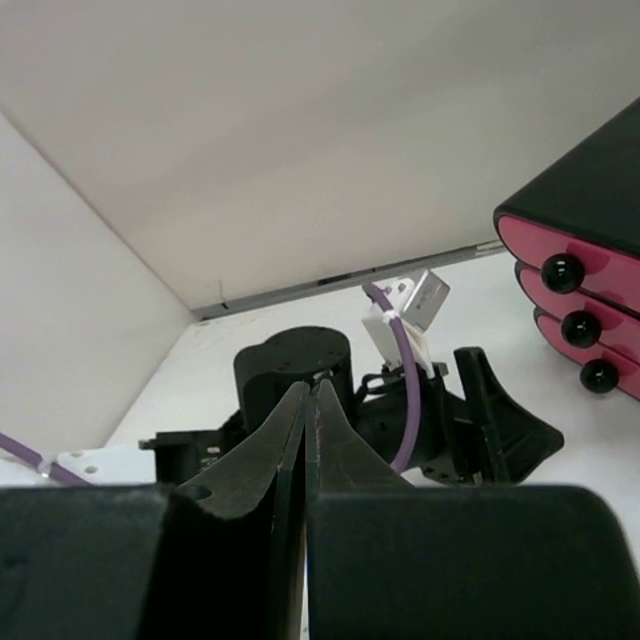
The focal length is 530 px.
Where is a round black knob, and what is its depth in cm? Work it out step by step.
Location: (562, 272)
Opposite edges: (542, 274), (584, 274)
Span in pixels = 584 - 542 = 42 px
Actual span ~ 2.8 cm
Depth = focal length * actual span / span in pixels = 530 * 2.8 / 42 = 35.3 cm
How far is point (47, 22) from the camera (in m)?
0.725
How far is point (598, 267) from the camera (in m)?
0.358
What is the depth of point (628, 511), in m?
0.386
